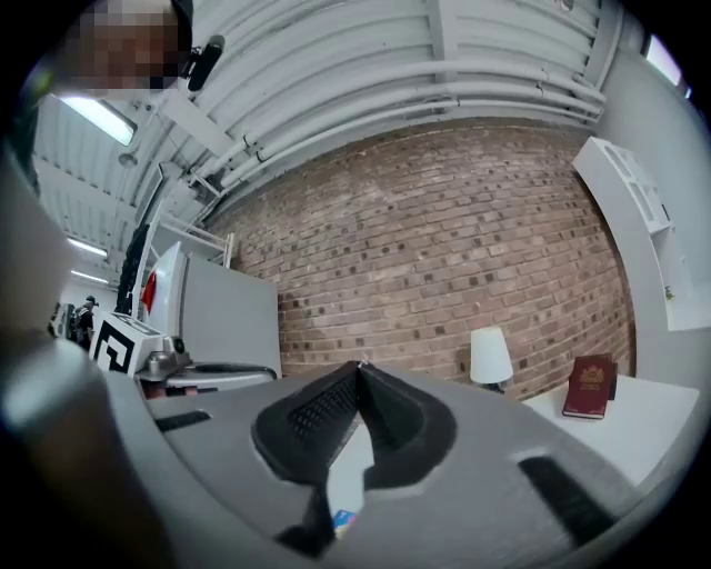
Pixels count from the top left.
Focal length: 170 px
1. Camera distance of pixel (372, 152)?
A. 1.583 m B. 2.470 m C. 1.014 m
C.
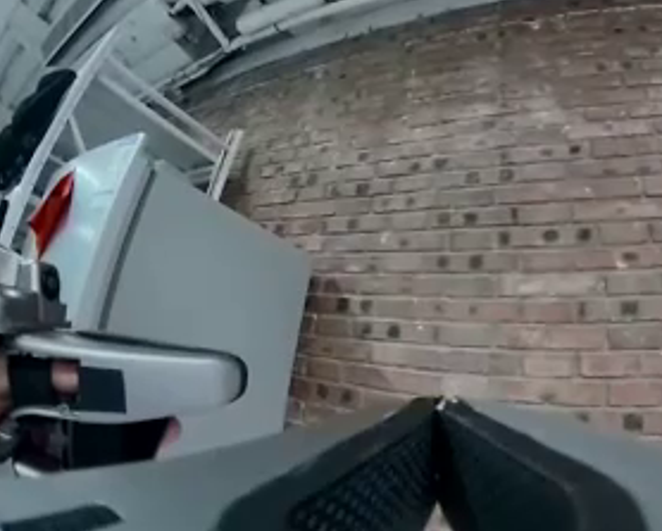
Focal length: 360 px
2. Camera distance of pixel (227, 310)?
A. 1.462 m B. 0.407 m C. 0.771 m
C.
